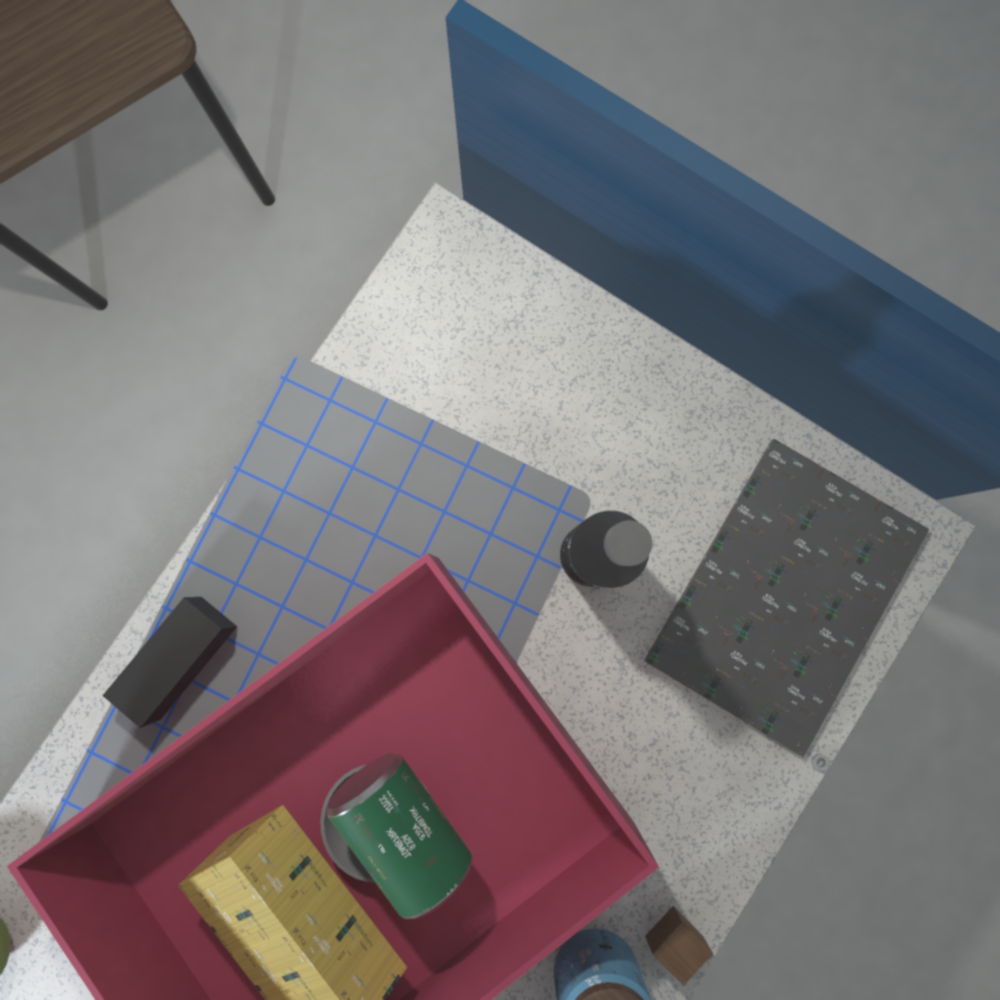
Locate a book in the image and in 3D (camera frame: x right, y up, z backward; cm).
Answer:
(787, 596), at (26.6, -8.9, -76.3)

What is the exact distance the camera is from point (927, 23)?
164.7cm

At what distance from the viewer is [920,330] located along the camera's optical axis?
648mm

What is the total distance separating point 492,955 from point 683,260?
0.634 m

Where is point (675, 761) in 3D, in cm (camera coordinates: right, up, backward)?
(16.1, -24.0, -75.8)

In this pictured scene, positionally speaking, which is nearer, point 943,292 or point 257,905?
point 257,905

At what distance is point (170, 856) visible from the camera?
0.746 meters

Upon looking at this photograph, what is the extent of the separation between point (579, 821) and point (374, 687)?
0.222 meters

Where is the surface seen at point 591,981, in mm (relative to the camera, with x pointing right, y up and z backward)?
(72, -378, -649)

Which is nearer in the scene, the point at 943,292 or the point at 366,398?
the point at 366,398

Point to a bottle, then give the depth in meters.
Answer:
(606, 550), 0.555 meters

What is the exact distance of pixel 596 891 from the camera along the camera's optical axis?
65.5 centimetres

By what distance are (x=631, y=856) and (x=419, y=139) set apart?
1405mm

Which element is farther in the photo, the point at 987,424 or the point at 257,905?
the point at 987,424

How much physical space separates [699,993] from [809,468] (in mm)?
1137

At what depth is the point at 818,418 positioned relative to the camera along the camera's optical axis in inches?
36.08

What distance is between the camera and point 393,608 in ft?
2.520

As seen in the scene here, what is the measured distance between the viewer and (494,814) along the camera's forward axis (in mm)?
749

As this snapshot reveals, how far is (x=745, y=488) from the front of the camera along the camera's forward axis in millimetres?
774
